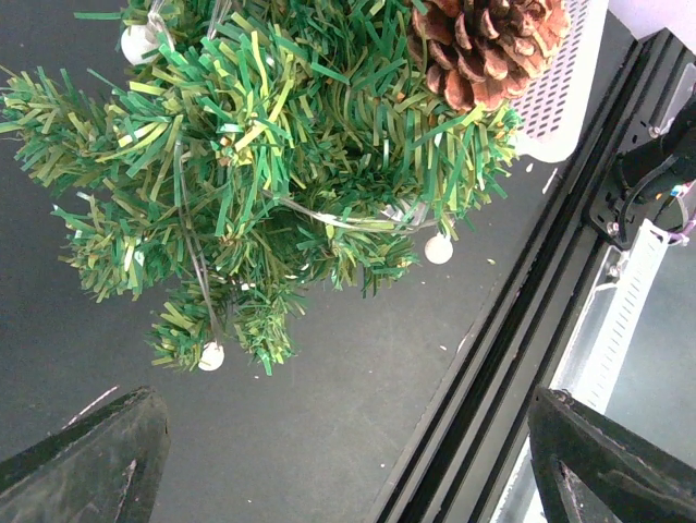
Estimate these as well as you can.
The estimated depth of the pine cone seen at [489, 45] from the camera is 10.6cm.
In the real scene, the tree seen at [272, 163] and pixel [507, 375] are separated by 36.9cm, point to point.
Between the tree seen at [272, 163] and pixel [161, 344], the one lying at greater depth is pixel [161, 344].
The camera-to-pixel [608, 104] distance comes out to 57.0cm.
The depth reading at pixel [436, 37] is 10.9cm.
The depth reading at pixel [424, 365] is 38.3cm.
